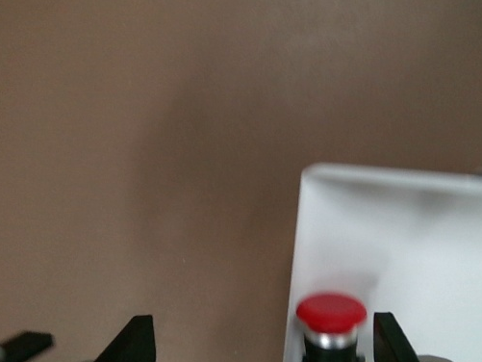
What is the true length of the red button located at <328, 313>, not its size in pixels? Looks like 42mm.
